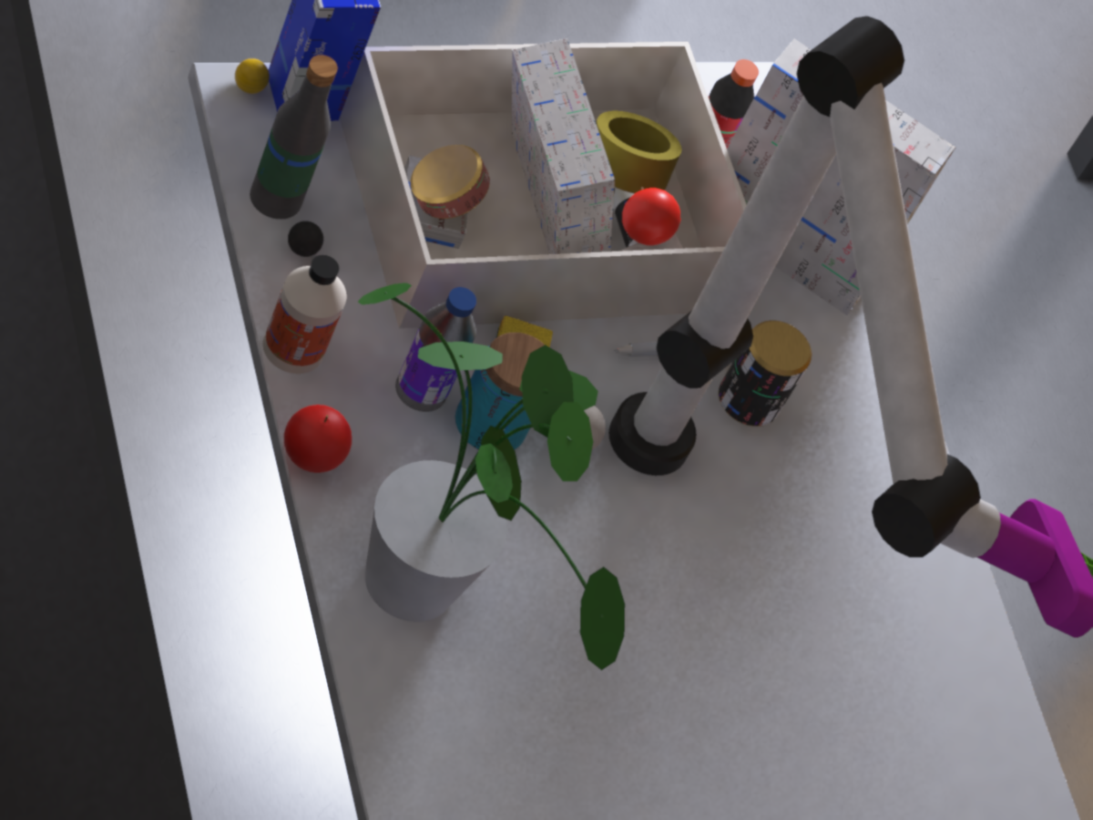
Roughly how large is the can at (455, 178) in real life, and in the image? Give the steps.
True span ≈ 8.3 cm
Opposite edges: (416, 198), (483, 165)
Span in the image = √((483 − 416)² + (198 − 165)²) = 75 px
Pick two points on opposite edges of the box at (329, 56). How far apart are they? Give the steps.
True span ≈ 9.7 cm
Opposite edges: (279, 39), (358, 66)
Span in the image = √((358 − 279)² + (66 − 39)²) = 83 px
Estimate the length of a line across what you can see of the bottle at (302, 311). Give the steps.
True span ≈ 6.6 cm
Opposite edges: (276, 301), (335, 325)
Span in the image = √((335 − 276)² + (325 − 301)²) = 64 px
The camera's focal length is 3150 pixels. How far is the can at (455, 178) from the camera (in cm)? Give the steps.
Depth = focal length × true span ÷ span in the image = 3150 × 8.3 ÷ 75 = 348.6 cm
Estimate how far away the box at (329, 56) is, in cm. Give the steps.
Depth = focal length × true span ÷ span in the image = 3150 × 9.7 ÷ 83 = 368.1 cm
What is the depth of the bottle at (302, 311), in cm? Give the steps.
Depth = focal length × true span ÷ span in the image = 3150 × 6.6 ÷ 64 = 324.8 cm
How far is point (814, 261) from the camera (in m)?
3.635
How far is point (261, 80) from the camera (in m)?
3.566
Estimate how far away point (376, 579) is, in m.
3.221
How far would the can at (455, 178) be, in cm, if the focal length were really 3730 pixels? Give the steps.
Depth = focal length × true span ÷ span in the image = 3730 × 8.3 ÷ 75 = 412.8 cm
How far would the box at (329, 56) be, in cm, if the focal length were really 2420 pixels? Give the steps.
Depth = focal length × true span ÷ span in the image = 2420 × 9.7 ÷ 83 = 282.8 cm
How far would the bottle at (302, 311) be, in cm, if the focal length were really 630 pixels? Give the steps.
Depth = focal length × true span ÷ span in the image = 630 × 6.6 ÷ 64 = 65.0 cm
